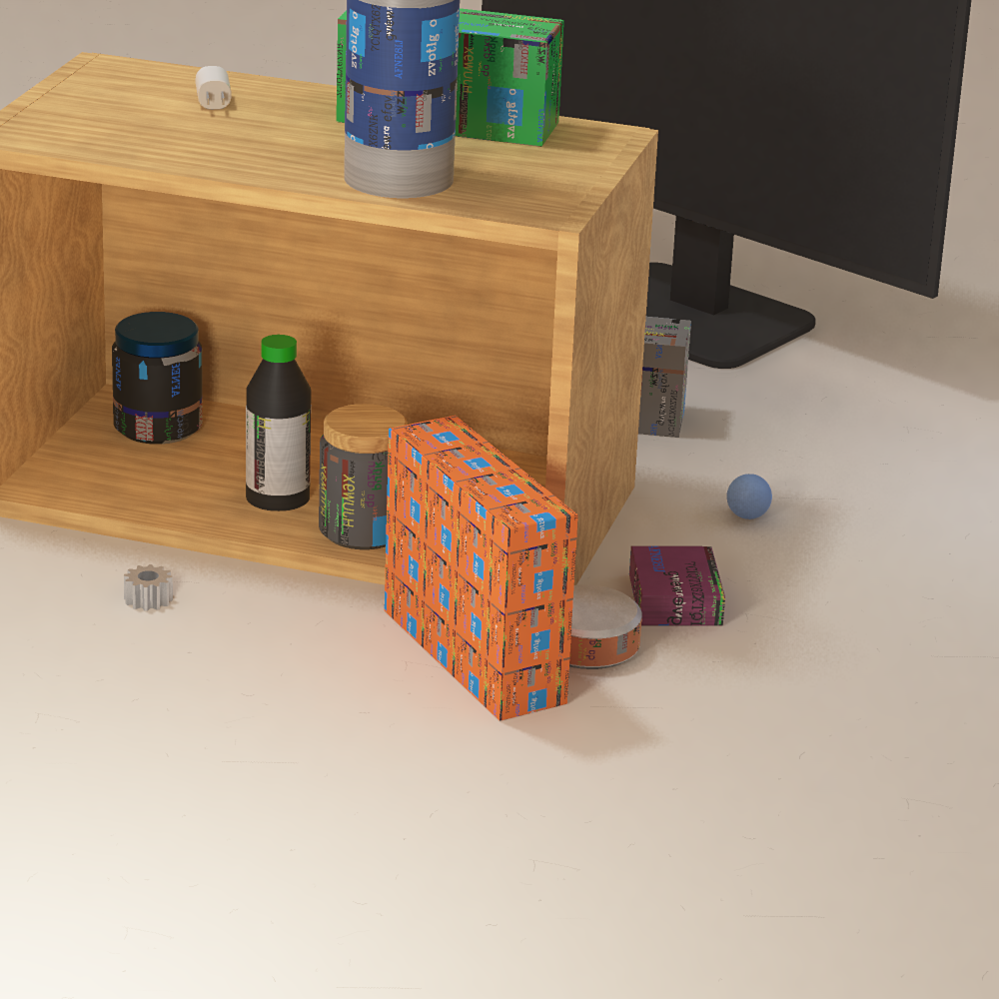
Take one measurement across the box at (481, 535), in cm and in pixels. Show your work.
Real size ≈ 20.6 cm
Opposite edges: (477, 700), (484, 438)
Size in pixels = √((484 - 477)² + (700 - 438)²) = 262 px
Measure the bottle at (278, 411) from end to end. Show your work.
Real size ≈ 15.4 cm
Opposite edges: (278, 335), (278, 510)
Size in pixels = 510 - 335 = 175 px
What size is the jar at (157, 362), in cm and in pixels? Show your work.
Real size ≈ 11.9 cm
Opposite edges: (157, 312), (157, 444)
Size in pixels = 444 - 312 = 132 px
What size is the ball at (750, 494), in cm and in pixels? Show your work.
Real size ≈ 3.9 cm
Opposite edges: (733, 512), (765, 480)
Size in pixels = √((765 - 733)² + (512 - 480)²) = 45 px
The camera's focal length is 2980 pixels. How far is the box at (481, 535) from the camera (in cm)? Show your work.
Distance from the camera = focal length × real size / size in pixels = 2980 × 20.6 / 262 = 234.3 cm
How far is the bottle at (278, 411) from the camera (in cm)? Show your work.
Distance from the camera = focal length × real size / size in pixels = 2980 × 15.4 / 175 = 262.2 cm
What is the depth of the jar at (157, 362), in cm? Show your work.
Distance from the camera = focal length × real size / size in pixels = 2980 × 11.9 / 132 = 268.7 cm
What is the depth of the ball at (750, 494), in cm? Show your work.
Distance from the camera = focal length × real size / size in pixels = 2980 × 3.9 / 45 = 258.3 cm
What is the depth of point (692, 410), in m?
2.818
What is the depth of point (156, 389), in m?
2.638
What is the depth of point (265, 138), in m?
2.461
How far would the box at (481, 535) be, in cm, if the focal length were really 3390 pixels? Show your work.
Distance from the camera = focal length × real size / size in pixels = 3390 × 20.6 / 262 = 266.5 cm
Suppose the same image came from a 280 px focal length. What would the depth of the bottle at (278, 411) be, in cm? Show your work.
Distance from the camera = focal length × real size / size in pixels = 280 × 15.4 / 175 = 24.6 cm
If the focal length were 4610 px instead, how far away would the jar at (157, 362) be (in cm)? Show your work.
Distance from the camera = focal length × real size / size in pixels = 4610 × 11.9 / 132 = 415.6 cm
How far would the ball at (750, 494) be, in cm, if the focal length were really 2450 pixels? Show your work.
Distance from the camera = focal length × real size / size in pixels = 2450 × 3.9 / 45 = 212.3 cm
